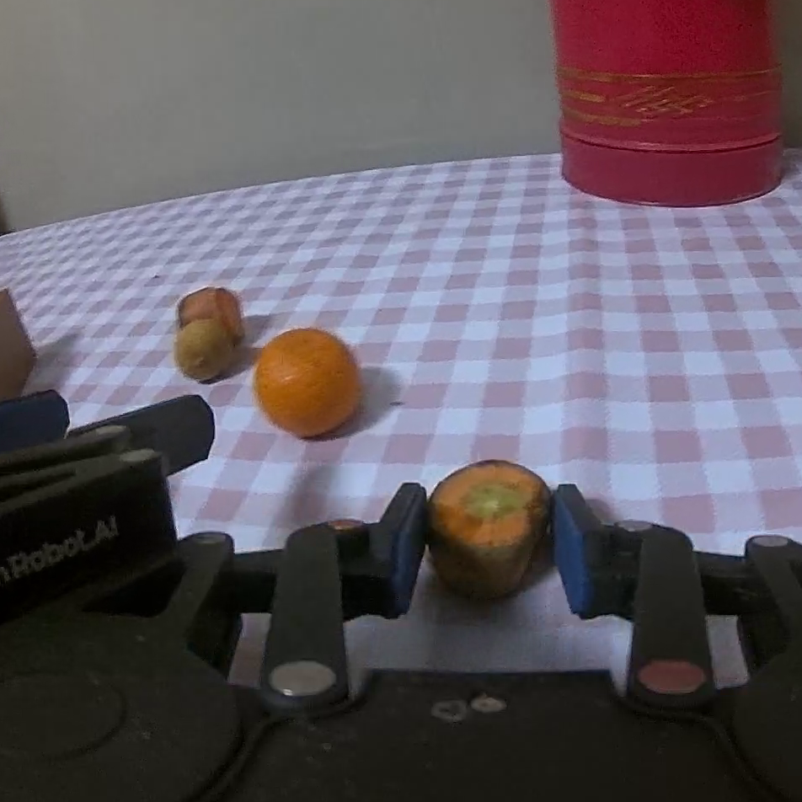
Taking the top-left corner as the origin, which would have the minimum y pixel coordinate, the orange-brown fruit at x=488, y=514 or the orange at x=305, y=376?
The orange
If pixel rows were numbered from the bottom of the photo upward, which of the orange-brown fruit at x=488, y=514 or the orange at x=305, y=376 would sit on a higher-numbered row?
The orange
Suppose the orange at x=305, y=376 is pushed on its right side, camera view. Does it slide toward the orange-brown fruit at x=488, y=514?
No
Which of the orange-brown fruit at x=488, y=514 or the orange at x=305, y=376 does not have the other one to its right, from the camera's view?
The orange-brown fruit
